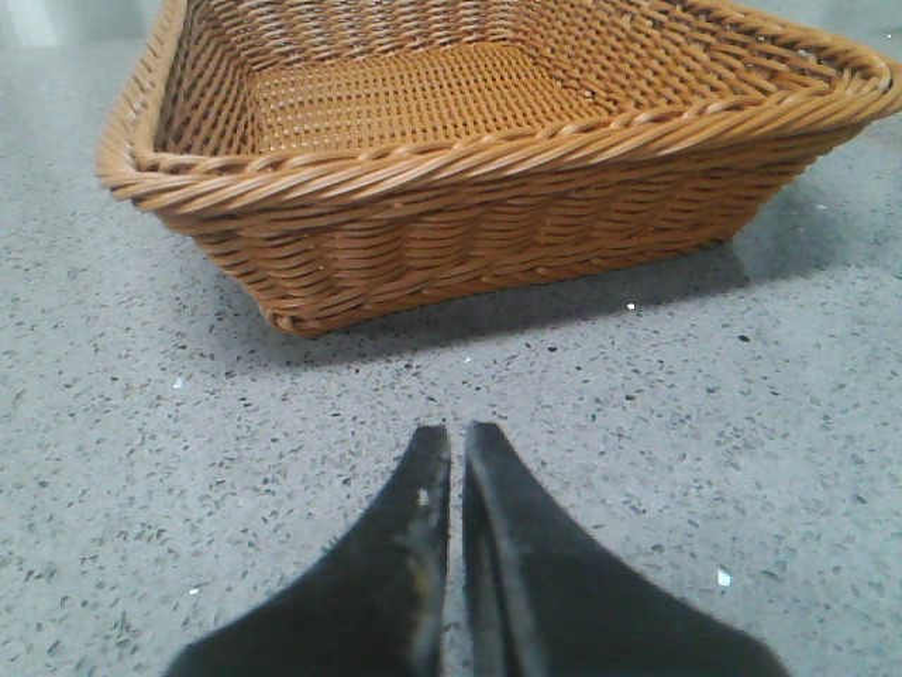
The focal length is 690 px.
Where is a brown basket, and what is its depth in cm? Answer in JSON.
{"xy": [371, 158], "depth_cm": 17.3}
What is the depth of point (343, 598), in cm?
6.3
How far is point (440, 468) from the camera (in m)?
0.10
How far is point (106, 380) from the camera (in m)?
0.21
